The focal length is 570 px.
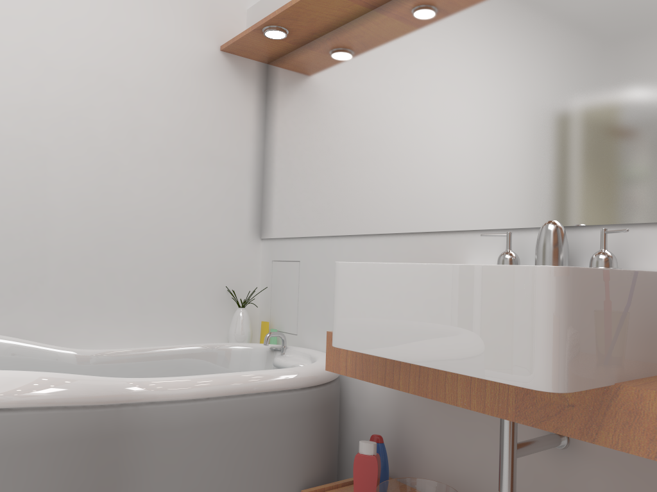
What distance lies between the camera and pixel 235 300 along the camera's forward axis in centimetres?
265

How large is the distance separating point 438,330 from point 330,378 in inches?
35.4

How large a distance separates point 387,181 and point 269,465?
1.07 m

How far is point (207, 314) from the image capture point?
2658 mm

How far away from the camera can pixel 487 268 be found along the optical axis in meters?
1.08

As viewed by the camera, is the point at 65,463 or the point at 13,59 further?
the point at 13,59

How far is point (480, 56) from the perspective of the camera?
70.8 inches

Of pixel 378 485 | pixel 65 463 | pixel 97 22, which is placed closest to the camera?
pixel 65 463

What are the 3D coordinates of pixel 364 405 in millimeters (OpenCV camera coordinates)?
(135, 607, 2165)

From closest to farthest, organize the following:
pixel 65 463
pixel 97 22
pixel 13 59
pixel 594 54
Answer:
pixel 65 463, pixel 594 54, pixel 13 59, pixel 97 22

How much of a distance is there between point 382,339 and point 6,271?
5.26 ft

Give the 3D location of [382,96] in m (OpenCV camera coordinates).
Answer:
(0.21, -0.57, 2.16)

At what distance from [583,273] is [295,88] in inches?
75.6

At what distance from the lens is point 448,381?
138 cm

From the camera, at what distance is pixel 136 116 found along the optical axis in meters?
2.47

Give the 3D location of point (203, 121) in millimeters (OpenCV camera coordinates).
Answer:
(-583, -583, 2656)

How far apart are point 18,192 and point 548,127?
1909 mm

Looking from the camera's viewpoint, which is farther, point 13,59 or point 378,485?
point 13,59

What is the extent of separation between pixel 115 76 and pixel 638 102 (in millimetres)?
1987

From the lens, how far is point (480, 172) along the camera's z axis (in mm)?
1776

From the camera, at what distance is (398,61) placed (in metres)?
2.10

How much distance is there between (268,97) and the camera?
2.85 m
